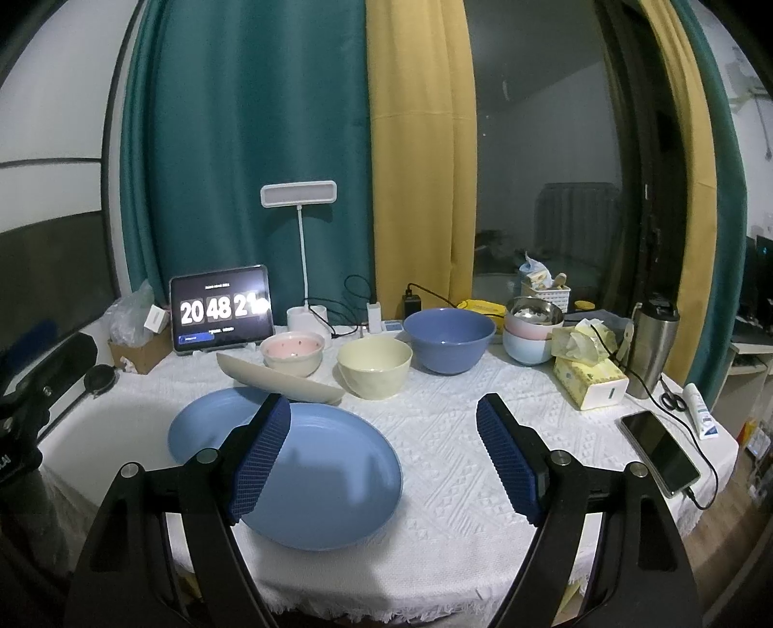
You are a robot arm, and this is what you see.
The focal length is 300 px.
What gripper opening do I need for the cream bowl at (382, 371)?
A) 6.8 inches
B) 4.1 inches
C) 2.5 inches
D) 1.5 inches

B

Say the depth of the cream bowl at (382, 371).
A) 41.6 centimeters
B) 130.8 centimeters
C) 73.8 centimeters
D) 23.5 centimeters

A

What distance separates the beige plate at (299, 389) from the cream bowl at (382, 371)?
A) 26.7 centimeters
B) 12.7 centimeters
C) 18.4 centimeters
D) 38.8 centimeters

B

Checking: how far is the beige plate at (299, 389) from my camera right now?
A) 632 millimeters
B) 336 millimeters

B

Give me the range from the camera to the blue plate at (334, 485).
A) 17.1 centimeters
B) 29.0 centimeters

B

